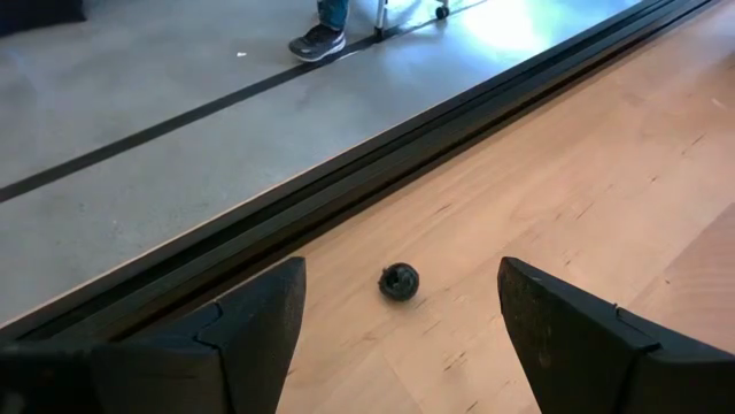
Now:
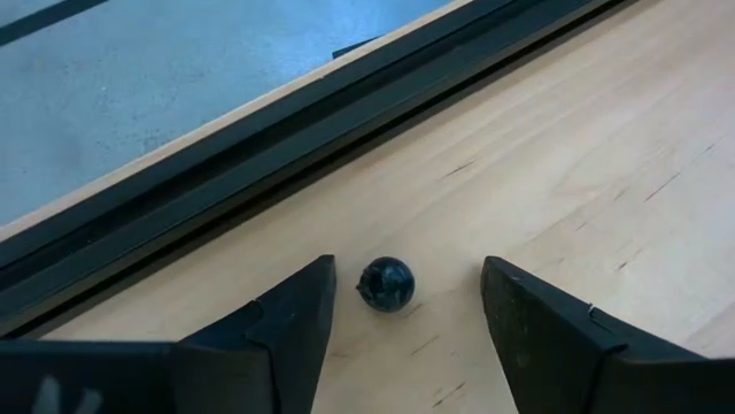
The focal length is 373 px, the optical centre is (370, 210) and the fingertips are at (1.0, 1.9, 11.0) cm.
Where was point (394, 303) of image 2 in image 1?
[406, 292]
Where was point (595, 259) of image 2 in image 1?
[548, 259]
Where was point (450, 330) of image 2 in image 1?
[450, 315]
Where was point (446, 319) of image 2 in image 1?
[446, 308]
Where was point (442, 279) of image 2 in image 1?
[440, 282]
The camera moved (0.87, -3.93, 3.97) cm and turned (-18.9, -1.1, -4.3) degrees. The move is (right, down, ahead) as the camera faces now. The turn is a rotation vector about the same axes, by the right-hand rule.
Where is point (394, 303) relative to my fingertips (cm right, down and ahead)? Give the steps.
In image 1: (406, 292)
Lens distortion: small
With the camera's turn undone = (406, 292) rotated by (18.9, 1.1, 4.3) degrees = (411, 170)
Disparity in y = 170 − 303 = -133 px
Pixels from centre = 170 − 210 = -40 px
Depth = (focal length × move down − pixels from centre × move ahead) / disparity = (373 × (-3.93) − (-40) × 3.97) / (-133) = (-1465.89 − (-158.8)) / (-133) = -1307.09 / (-133) = 9.8 cm
Right of the camera = (x − centre x) × depth / focal length = (394 − 370) × 9.8 / 373 = 0.6 cm
Down from the camera = (y − centre y) × depth / focal length = (303 − 210) × 9.8 / 373 = 2.4 cm
Offset = (right, down, depth) − fingertips = (0.6, 2.4, 9.8) − (1.0, 1.9, 11.0) = (-0.4, 0.5, -1.2) cm
If I closed now, would that point be between the fingertips? yes
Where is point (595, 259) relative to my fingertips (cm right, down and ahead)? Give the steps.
In image 1: (548, 259)
Lens distortion: small
With the camera's turn undone = (548, 259) rotated by (18.9, 1.1, 4.3) degrees = (558, 149)
Disparity in y = 149 − 259 = -110 px
Pixels from centre = 149 − 210 = -61 px
Depth = (focal length × move down − pixels from centre × move ahead) / disparity = (373 × (-3.93) − (-61) × 3.97) / (-110) = (-1465.89 − (-242.17)) / (-110) = -1223.72 / (-110) = 11.1 cm
Right of the camera = (x − centre x) × depth / focal length = (595 − 370) × 11.1 / 373 = 6.7 cm
Down from the camera = (y − centre y) × depth / focal length = (259 − 210) × 11.1 / 373 = 1.5 cm
Offset = (right, down, depth) − fingertips = (6.7, 1.5, 11.1) − (1.0, 1.9, 11.0) = (5.7, -0.4, 0.1) cm
If I closed now, would that point be between the fingertips? no
